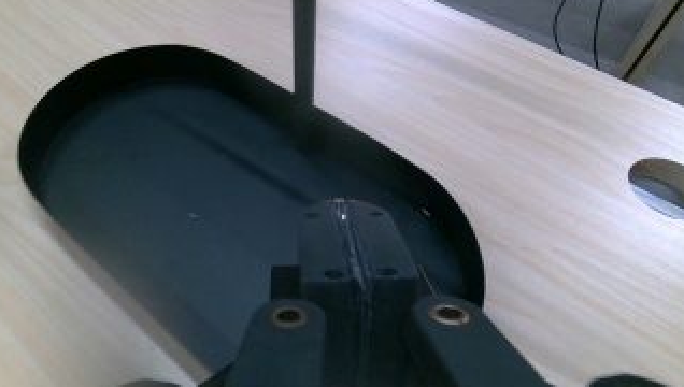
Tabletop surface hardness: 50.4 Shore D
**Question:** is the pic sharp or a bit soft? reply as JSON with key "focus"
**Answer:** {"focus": "a bit soft"}

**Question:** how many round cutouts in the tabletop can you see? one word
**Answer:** One

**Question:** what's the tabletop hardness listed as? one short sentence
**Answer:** The tabletop's surface hardness is listed as 50.4 Shore D.

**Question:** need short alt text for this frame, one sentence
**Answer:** A dark gripper hovers over a rounded black tray on a light wood-grain table.

**Question:** how far away is the spot at pixel (5, 377) from the camera in this shot
(Unit: m) Return JSON.
**Answer:** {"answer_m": 0.213}

